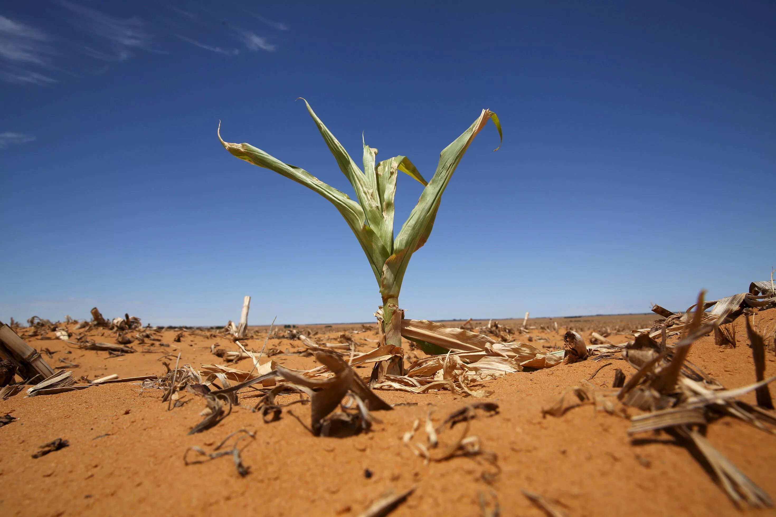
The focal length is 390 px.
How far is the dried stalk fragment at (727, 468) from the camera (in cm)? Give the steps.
Edge pixels: (676, 428), (760, 506)
Actual size ~ 5.4 cm
Apparent size = sqrt((760 - 676)**2 + (506 - 428)**2) = 115 px
Distance from the camera = focal length * actual size / apparent size = 390 * 5.4 / 115 = 18.3 cm
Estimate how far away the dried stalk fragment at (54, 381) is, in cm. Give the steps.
Edge pixels: (27, 396), (73, 374)
Actual size ~ 7.5 cm
Apparent size = sqrt((73 - 27)**2 + (396 - 374)**2) = 51 px
Distance from the camera = focal length * actual size / apparent size = 390 * 7.5 / 51 = 57.4 cm
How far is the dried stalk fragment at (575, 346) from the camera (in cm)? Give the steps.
Edge pixels: (571, 329), (571, 363)
Actual size ~ 4.8 cm
Apparent size = 363 - 329 = 34 px
Distance from the camera = focal length * actual size / apparent size = 390 * 4.8 / 34 = 55.1 cm
